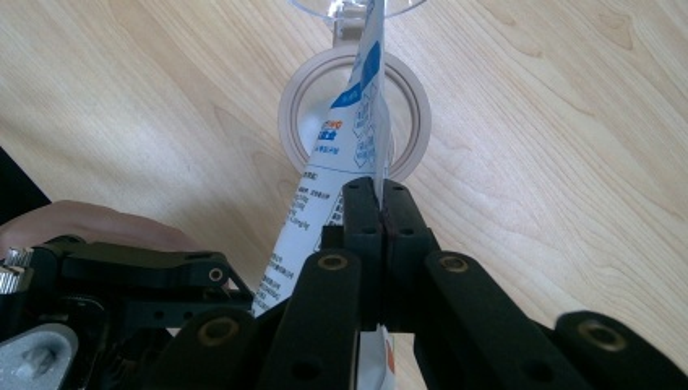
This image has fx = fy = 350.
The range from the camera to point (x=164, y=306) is 4.1 in.
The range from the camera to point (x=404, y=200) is 3.8 in.
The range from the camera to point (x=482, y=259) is 11.0 in.
